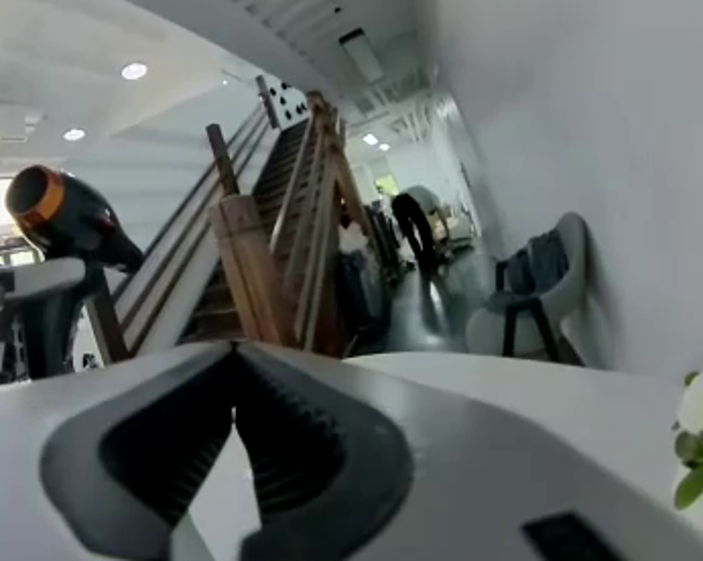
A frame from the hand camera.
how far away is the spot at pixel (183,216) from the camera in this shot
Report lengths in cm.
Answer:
271.4
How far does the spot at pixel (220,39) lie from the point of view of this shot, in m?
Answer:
1.413
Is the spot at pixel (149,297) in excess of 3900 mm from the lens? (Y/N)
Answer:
N
